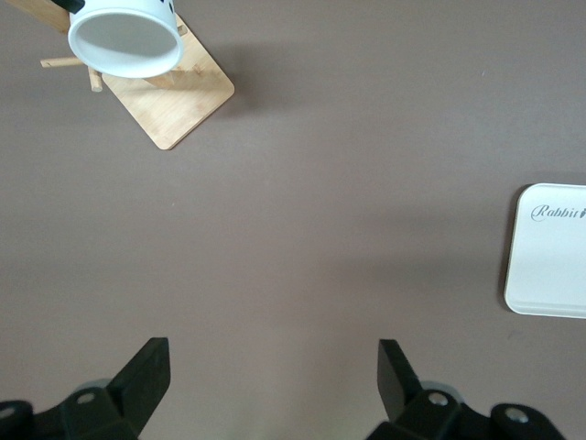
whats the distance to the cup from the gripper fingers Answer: approximately 31.5 cm
